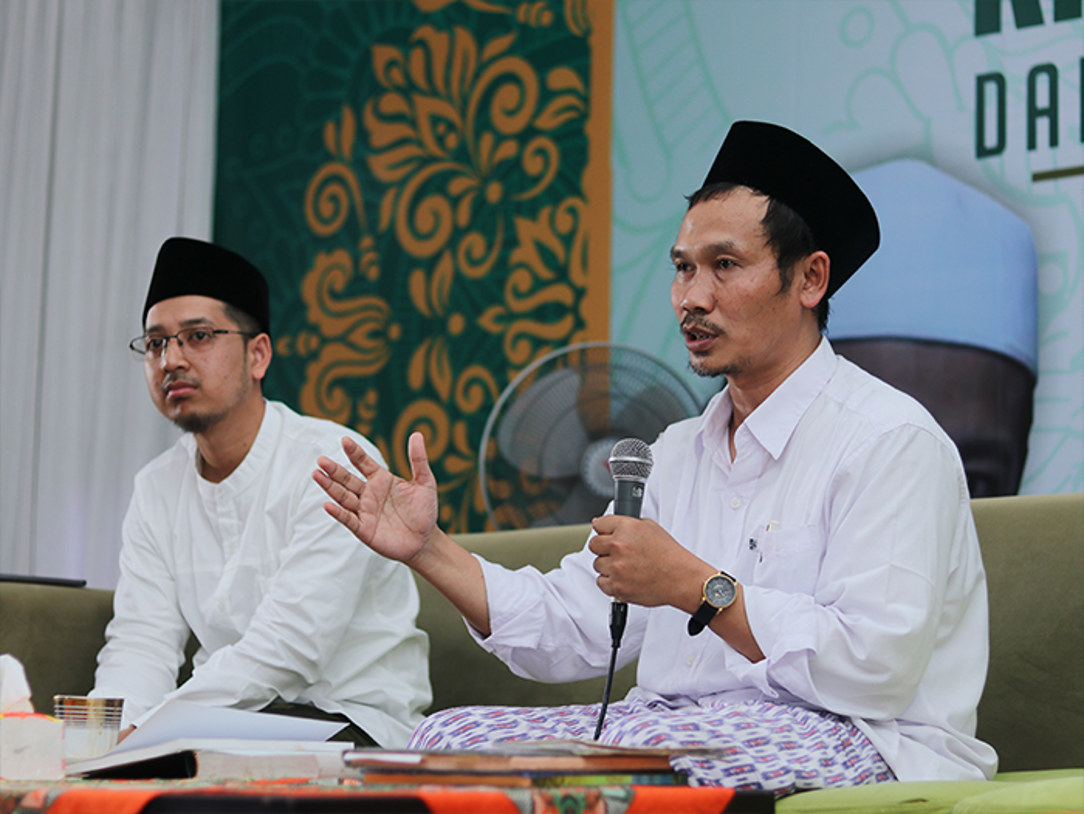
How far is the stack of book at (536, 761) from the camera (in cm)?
342.4
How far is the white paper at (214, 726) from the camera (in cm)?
374.6
